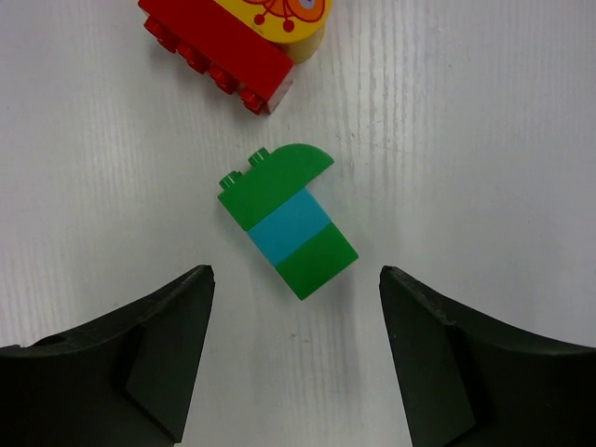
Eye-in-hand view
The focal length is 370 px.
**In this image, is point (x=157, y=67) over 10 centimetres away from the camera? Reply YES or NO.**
YES

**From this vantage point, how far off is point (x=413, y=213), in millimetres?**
Maybe 184 millimetres.

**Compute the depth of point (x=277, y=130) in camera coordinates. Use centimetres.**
Its depth is about 17.8 centimetres.

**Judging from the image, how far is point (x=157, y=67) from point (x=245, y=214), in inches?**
Around 3.4 inches.

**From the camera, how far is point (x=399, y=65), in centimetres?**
Maybe 17.5 centimetres.

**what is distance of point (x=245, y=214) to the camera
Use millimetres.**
Point (x=245, y=214) sits about 152 millimetres away.

